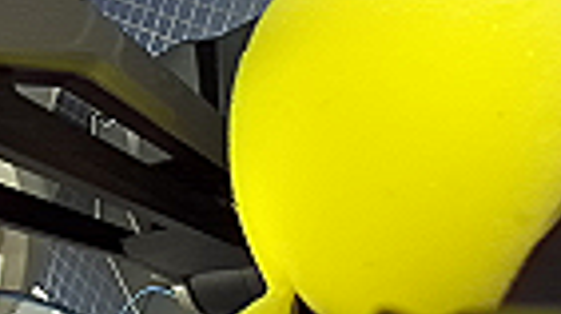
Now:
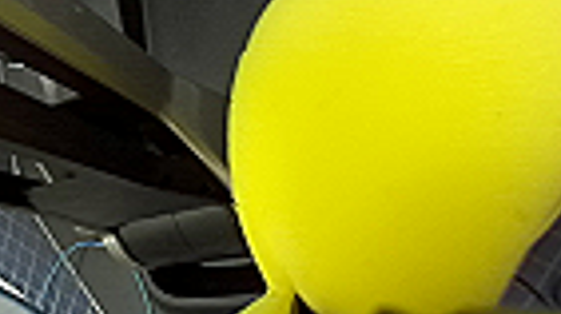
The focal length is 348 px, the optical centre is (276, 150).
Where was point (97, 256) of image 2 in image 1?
[164, 303]
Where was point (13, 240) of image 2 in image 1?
[83, 278]
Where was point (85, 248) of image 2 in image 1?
[154, 293]
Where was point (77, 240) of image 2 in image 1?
[145, 285]
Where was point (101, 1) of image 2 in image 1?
[184, 70]
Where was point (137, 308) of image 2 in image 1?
out of view
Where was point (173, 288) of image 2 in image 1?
out of view
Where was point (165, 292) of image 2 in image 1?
out of view
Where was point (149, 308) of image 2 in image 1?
out of view
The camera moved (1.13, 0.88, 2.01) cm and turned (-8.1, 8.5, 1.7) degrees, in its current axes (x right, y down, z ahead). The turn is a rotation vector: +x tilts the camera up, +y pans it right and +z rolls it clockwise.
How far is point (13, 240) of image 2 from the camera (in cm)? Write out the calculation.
Match in image 1: (83, 278)
Lens distortion: small
Without the rotation = (83, 278) rotated by (8.1, -8.5, -1.7) degrees = (23, 241)
Shift in x = 23 - 13 = 10 px
Pixels from centre = 23 - 276 = -253 px
Depth = (focal length * move right - pixels from centre * move ahead) / shift = (348 * 1.13 - (-253) * 2.01) / 10 = (393.24 - (-508.53)) / 10 = 901.77 / 10 = 90.2 cm
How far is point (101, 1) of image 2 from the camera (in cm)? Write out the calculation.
Match in image 1: (184, 70)
Lens distortion: small
Without the rotation = (184, 70) rotated by (8.1, -8.5, -1.7) degrees = (117, 14)
Shift in x = 117 - 101 = 16 px
Pixels from centre = 117 - 276 = -159 px
Depth = (focal length * move right - pixels from centre * move ahead) / shift = (348 * 1.13 - (-159) * 2.01) / 16 = (393.24 - (-319.59)) / 16 = 712.83 / 16 = 44.6 cm
